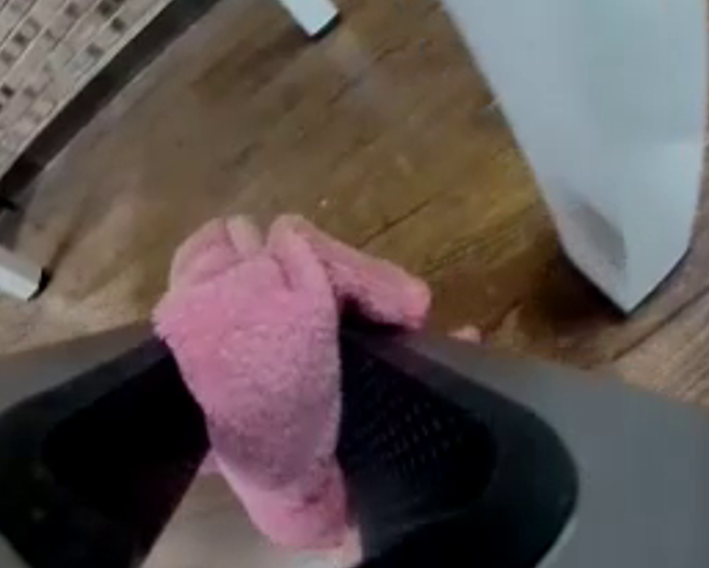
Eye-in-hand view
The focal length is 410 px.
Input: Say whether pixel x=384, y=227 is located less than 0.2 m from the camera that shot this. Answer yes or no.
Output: no
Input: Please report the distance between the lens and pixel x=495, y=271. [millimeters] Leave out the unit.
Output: 298
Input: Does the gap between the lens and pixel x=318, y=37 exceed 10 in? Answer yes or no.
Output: yes
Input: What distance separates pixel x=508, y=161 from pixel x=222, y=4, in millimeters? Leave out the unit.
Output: 919
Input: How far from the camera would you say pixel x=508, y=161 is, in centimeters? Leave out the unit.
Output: 31.5
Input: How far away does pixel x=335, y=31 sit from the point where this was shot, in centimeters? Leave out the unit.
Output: 51.0
